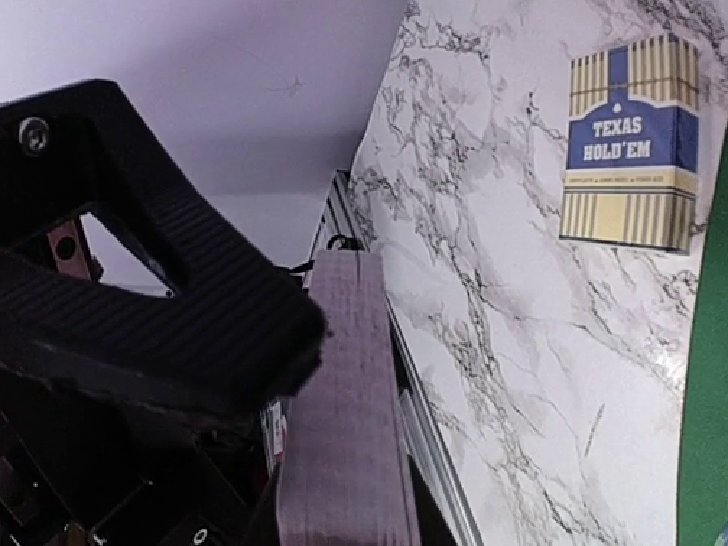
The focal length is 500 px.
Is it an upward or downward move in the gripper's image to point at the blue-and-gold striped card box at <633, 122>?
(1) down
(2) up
2
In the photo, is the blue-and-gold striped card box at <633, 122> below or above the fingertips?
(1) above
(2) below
1
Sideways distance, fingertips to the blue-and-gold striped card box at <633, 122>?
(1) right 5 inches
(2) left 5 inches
1
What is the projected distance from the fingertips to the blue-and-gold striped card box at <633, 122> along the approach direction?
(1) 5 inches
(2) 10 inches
1
